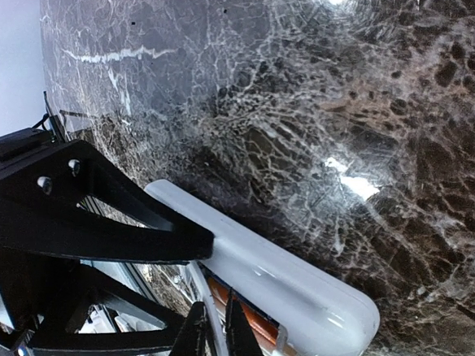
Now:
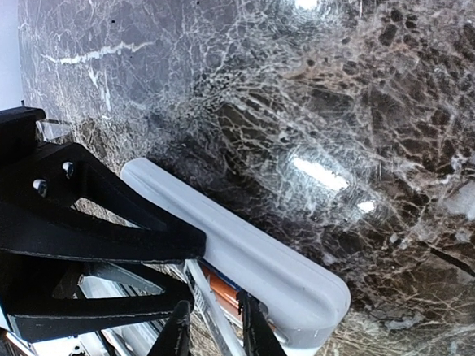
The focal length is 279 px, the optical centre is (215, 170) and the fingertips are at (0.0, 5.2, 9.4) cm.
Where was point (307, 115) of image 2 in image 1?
[344, 153]
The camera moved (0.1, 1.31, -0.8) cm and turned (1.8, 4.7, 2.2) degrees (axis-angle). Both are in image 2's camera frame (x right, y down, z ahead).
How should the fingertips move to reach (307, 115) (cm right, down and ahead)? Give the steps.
Same point in image 1: (344, 153)
Lens distortion: noticeable, but triangulation still works here
Without the rotation = (344, 153) rotated by (-1.8, -4.7, -2.2) degrees = (316, 158)
Disparity in y = 158 − 115 = 43 px
Pixels from centre = 158 − 170 = -12 px
Depth = (focal length × move down − pixels from centre × move ahead) / disparity = (279 × 1.31 − (-12) × (-0.8)) / 43 = (365.49 − 9.6) / 43 = 355.89 / 43 = 8.3 cm
Right of the camera ≈ 2.9 cm
Down from the camera ≈ -1.7 cm
Offset = (right, down, depth) − fingertips = (2.9, -1.7, 8.3) − (0.0, 5.2, 9.4) = (2.9, -6.9, -1.1) cm
Between the fingers? no
